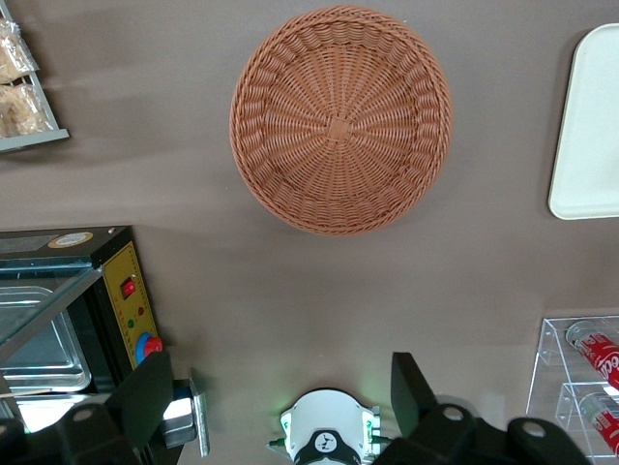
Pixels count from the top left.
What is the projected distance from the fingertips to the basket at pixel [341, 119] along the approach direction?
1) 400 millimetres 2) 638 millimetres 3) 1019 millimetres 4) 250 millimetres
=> 1) 400 millimetres
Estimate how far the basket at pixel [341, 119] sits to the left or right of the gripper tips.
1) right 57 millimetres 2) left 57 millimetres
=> 1) right 57 millimetres
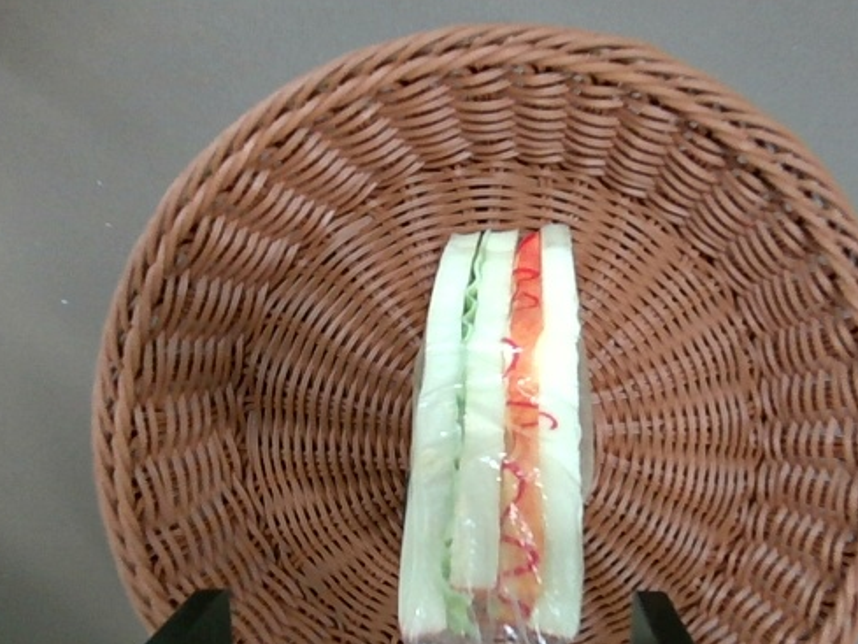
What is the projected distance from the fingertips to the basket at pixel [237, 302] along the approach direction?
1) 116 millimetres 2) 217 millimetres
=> 1) 116 millimetres
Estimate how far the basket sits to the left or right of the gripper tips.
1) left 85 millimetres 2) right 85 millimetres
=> 1) left 85 millimetres
